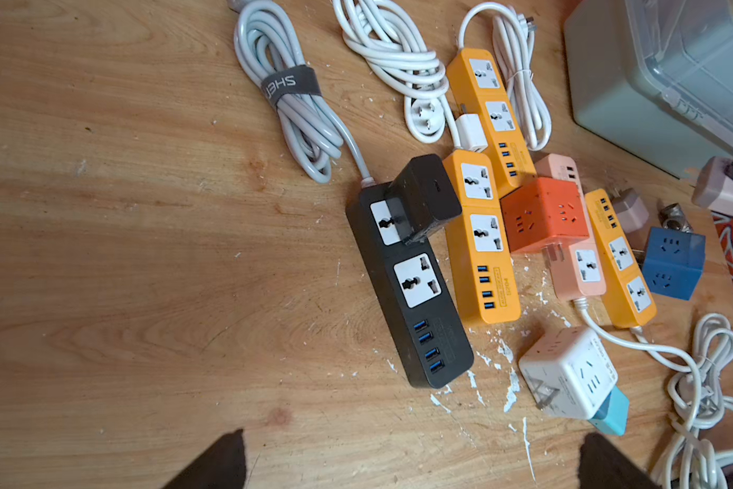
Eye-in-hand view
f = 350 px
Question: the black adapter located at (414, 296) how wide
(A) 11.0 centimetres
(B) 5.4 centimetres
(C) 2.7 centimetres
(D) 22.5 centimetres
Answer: (B) 5.4 centimetres

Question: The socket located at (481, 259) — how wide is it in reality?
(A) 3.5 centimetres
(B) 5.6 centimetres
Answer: (B) 5.6 centimetres

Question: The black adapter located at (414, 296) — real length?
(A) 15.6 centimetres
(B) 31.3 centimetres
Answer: (A) 15.6 centimetres

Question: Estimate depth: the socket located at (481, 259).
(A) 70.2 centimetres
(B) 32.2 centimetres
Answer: (B) 32.2 centimetres

